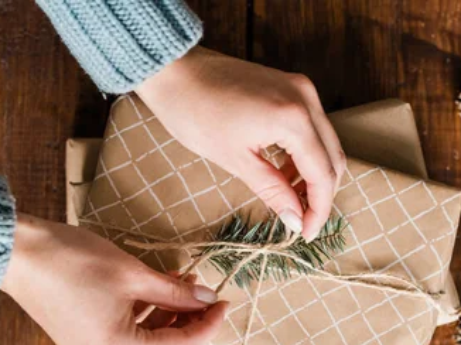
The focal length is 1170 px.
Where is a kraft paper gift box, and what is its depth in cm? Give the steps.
Position in the image: (299, 306)
Endpoints: (67, 173), (454, 314)
Size in pixels = √((454 − 67)² + (314 − 173)²) = 412 px
True size ≈ 23.7 cm
Distance from the camera = focal length × true size ÷ size in pixels = 1170 × 23.7 ÷ 412 = 67.3 cm
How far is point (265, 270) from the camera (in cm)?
65.8
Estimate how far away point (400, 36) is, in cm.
71.8
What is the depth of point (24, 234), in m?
0.61
